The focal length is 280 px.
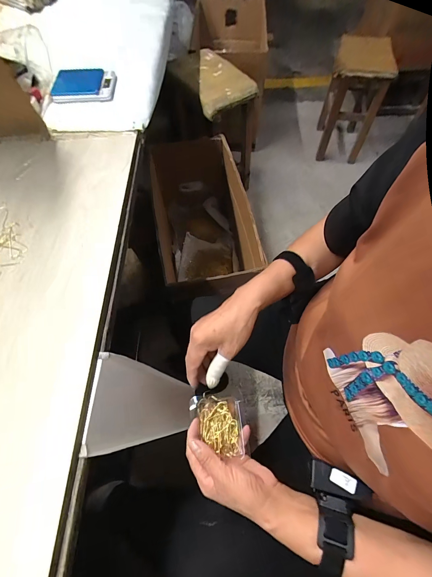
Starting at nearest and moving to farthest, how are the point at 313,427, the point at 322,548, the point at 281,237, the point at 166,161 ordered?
the point at 322,548, the point at 313,427, the point at 166,161, the point at 281,237

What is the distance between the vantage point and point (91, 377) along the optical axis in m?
0.352

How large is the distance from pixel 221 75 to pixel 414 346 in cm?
125.2

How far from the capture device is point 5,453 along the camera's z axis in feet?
1.023

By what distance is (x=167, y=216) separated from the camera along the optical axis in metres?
1.345

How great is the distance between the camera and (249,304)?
0.365 meters

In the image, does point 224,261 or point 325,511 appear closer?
point 325,511

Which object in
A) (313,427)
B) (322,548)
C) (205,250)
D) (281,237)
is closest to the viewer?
(322,548)

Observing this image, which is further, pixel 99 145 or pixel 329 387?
pixel 99 145

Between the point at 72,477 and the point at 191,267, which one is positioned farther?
the point at 191,267

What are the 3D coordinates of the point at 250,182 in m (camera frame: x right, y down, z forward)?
(0.185, -0.560, 1.477)

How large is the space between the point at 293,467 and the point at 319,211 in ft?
4.265

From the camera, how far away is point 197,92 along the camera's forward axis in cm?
117.7

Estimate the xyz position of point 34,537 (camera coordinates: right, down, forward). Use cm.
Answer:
(-18.2, 25.0, 28.1)

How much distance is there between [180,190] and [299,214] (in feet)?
2.015

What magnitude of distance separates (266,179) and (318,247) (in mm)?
1240

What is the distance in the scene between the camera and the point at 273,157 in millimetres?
1679

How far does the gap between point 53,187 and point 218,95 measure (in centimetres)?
79.7

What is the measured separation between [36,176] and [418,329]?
603 mm

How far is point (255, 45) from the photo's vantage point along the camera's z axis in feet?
6.057

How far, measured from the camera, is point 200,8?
1344 millimetres

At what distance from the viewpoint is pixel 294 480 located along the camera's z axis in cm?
41.2

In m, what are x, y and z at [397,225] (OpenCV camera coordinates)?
(0.165, -0.057, 0.254)
